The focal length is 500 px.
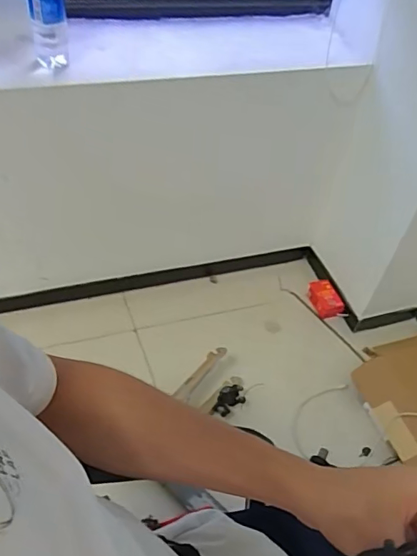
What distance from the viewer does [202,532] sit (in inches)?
16.23

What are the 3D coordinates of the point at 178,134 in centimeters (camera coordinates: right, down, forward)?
(-6.4, -29.5, 115.0)

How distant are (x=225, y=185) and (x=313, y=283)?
0.370m

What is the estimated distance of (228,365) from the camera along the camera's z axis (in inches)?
50.10

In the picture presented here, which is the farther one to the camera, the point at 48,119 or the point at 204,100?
the point at 204,100

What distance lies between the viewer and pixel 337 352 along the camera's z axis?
1296 mm

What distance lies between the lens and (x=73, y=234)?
3.933 feet

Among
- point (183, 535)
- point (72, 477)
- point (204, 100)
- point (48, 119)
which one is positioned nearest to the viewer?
point (72, 477)

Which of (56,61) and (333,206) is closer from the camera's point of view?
(56,61)

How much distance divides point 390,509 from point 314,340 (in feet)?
3.306

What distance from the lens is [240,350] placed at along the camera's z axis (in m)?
1.302

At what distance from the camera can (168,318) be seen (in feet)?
4.424

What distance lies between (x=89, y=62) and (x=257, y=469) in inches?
38.11

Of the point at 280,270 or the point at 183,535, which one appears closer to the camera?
the point at 183,535

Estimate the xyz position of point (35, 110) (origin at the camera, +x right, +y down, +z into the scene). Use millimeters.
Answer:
(-314, -293, 977)

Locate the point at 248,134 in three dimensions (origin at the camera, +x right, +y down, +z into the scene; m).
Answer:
(0.093, -0.324, 1.267)

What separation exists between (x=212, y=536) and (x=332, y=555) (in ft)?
0.468

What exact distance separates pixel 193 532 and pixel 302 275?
1.136 meters

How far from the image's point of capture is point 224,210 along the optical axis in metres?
1.365

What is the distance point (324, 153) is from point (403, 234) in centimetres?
31.3

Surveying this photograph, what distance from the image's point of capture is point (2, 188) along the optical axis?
1012 millimetres

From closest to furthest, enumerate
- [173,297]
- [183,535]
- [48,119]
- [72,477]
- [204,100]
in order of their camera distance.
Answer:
[72,477]
[183,535]
[48,119]
[204,100]
[173,297]

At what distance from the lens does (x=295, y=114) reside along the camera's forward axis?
1.259m
